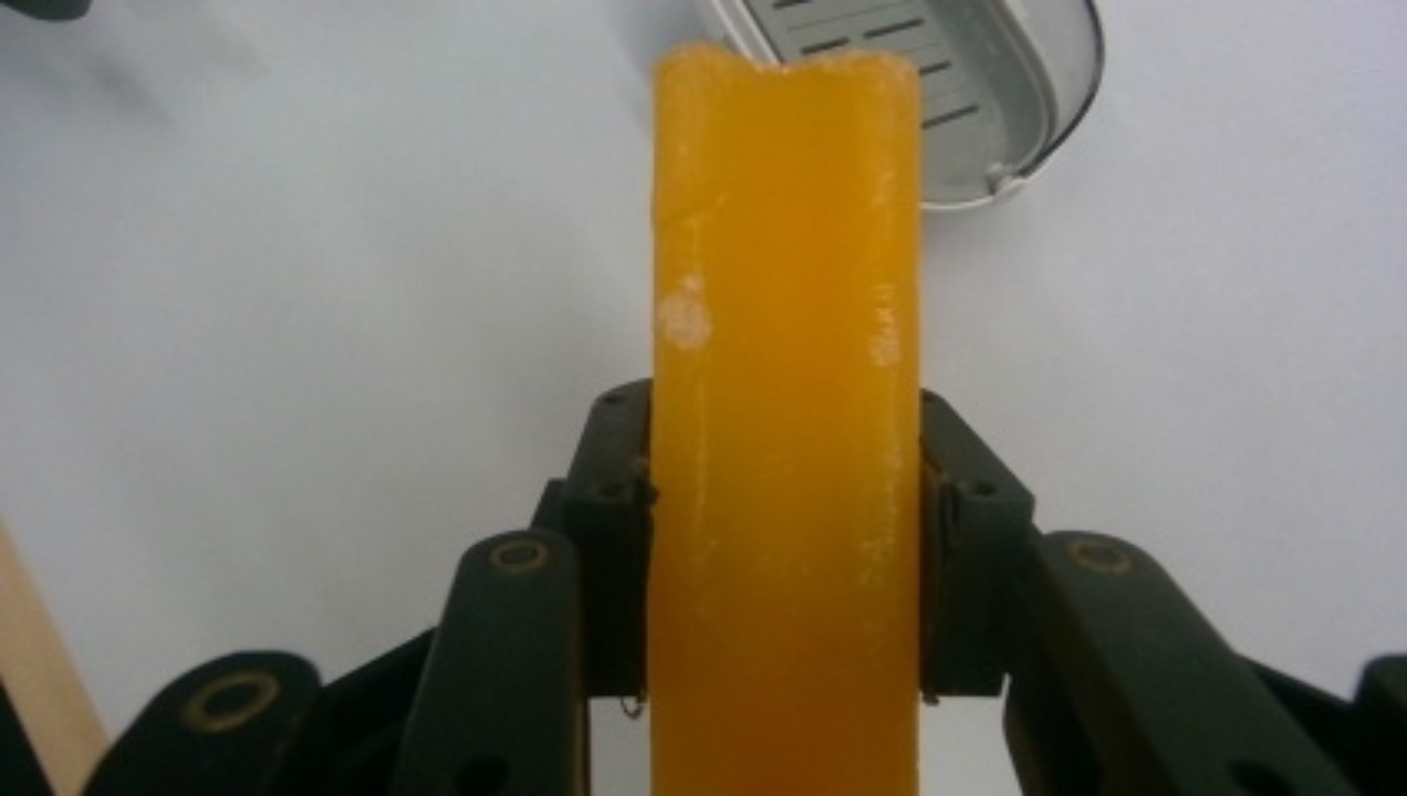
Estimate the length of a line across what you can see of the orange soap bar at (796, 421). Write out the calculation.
Physical size ≈ 3.0 cm
Edge pixels: (652, 421), (917, 421)
Apparent size = 917 - 652 = 265 px
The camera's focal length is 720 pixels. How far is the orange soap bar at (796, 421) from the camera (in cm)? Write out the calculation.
Distance from the camera = focal length · physical size / apparent size = 720 · 3.0 / 265 = 8.2 cm
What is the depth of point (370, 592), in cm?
21.3
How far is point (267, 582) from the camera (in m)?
0.212
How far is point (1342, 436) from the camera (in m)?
0.237
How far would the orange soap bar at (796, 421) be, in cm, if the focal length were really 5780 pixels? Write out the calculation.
Distance from the camera = focal length · physical size / apparent size = 5780 · 3.0 / 265 = 65.4 cm
